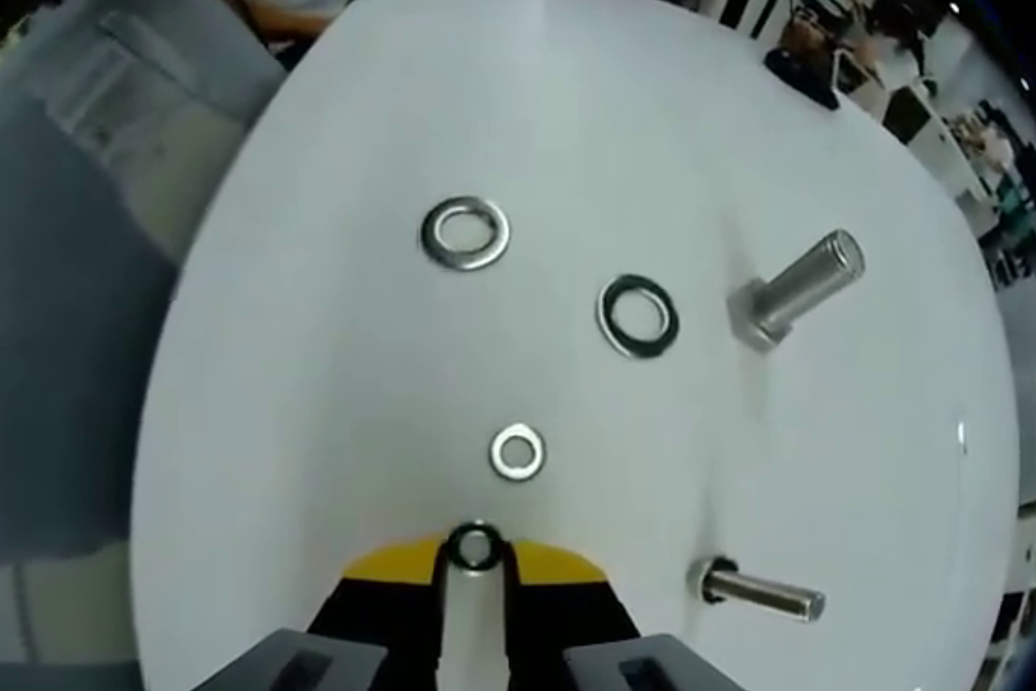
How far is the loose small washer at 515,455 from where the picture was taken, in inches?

5.1 inches

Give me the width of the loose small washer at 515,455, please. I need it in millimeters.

19 millimeters

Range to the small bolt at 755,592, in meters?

0.080 meters

